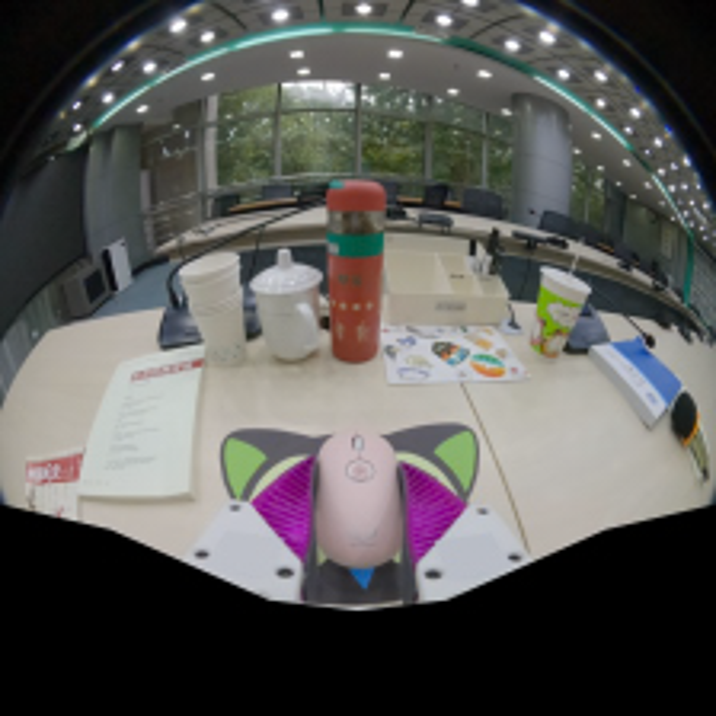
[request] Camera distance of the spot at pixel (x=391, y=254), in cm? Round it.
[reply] About 47 centimeters.
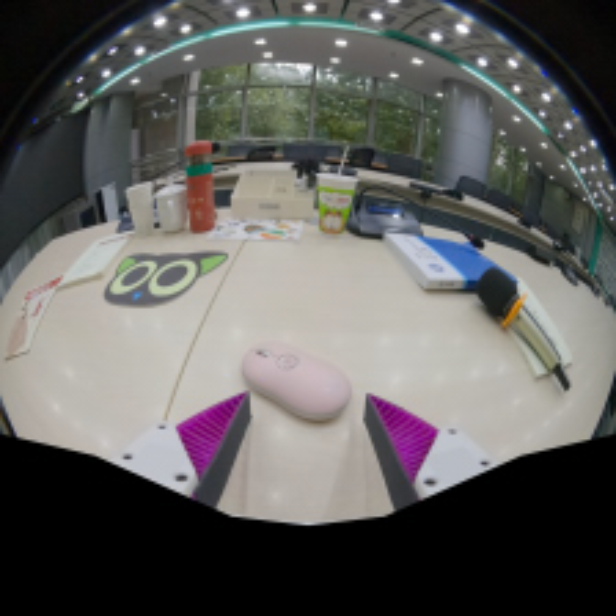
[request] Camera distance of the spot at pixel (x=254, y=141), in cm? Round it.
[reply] About 401 centimeters.
